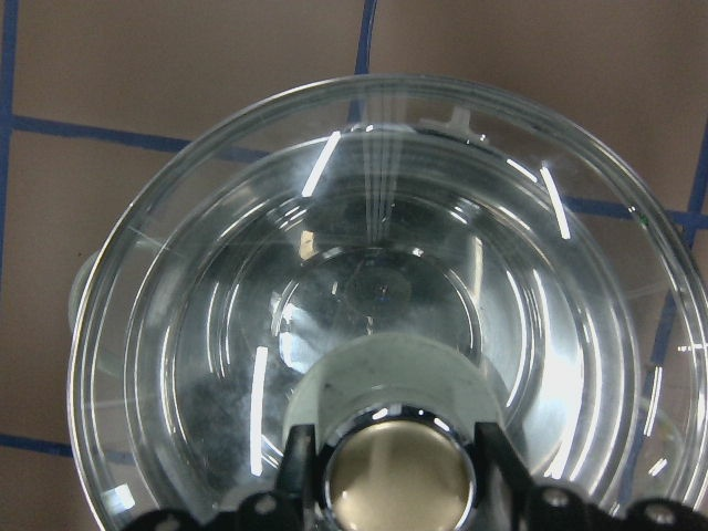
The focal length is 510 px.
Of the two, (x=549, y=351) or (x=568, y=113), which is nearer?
(x=549, y=351)

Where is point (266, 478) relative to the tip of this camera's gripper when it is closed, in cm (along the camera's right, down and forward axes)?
(-5.3, 3.9, 7.5)

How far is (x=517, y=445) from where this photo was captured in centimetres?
25.4

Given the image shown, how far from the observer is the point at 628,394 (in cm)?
22.7

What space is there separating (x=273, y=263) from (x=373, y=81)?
3.87 inches

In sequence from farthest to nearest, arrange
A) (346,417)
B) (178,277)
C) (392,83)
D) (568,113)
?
(568,113)
(178,277)
(392,83)
(346,417)

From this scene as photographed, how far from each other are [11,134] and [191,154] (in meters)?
0.244

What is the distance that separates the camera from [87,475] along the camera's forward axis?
0.195 meters

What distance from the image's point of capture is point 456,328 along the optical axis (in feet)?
0.856

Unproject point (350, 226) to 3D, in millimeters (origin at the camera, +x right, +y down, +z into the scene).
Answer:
(-2, -20, 245)

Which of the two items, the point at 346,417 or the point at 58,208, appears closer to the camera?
the point at 346,417

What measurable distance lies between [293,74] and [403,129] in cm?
16.6

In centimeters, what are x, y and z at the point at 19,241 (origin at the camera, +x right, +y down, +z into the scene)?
(-24.1, -1.8, 36.7)

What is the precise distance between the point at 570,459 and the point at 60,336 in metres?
0.342

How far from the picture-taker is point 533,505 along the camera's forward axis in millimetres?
108

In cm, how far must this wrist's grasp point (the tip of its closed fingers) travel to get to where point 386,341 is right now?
3.5

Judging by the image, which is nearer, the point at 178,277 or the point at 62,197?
the point at 178,277

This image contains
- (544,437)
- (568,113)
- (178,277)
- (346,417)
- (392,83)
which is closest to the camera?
(346,417)

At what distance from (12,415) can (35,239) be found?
131mm

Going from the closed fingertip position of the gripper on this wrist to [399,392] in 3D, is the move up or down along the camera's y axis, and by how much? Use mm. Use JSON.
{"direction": "up", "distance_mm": 21}

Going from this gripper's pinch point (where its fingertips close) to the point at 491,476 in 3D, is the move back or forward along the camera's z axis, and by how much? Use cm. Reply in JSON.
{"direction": "back", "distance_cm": 2.6}

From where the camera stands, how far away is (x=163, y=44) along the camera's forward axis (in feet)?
1.156

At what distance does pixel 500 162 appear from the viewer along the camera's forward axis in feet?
0.717

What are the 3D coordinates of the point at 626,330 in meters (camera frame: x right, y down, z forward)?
(0.119, 0.027, 0.224)

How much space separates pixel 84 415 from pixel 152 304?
1.96 inches

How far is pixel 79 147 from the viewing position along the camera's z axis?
1.185 ft

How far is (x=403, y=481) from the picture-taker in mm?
139
